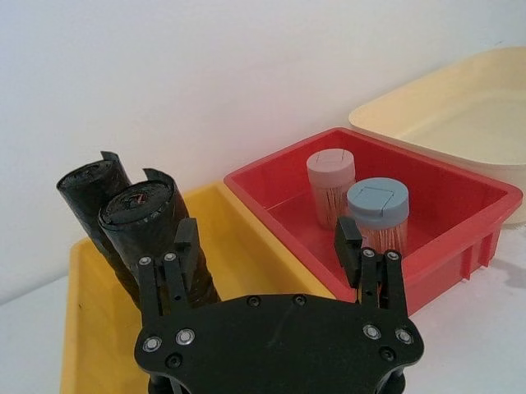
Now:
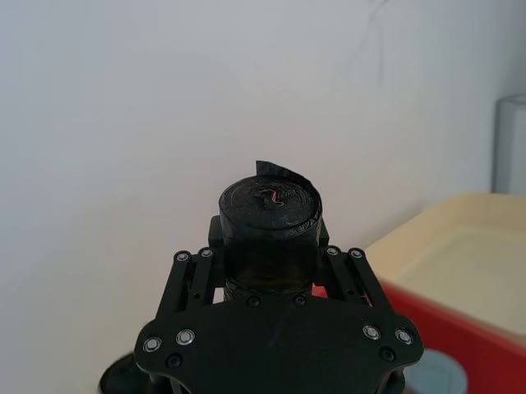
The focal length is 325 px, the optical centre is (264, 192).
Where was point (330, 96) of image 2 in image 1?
out of view
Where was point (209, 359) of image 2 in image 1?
on the gripper
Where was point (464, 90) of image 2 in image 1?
out of view
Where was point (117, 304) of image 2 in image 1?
hidden
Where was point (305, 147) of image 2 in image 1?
[272, 21]
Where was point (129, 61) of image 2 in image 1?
out of view
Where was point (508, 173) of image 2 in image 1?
out of view
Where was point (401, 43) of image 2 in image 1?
out of view
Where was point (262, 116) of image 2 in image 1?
out of view
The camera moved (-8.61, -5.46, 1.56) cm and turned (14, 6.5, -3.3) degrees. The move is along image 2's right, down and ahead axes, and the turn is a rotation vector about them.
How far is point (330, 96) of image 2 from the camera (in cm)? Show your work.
In image 1: out of view, so can't triangulate
Depth by eye: about 45.0 cm
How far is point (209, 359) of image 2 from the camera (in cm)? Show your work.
In image 1: it moves with the camera, so can't triangulate
Depth by eye: about 10.0 cm
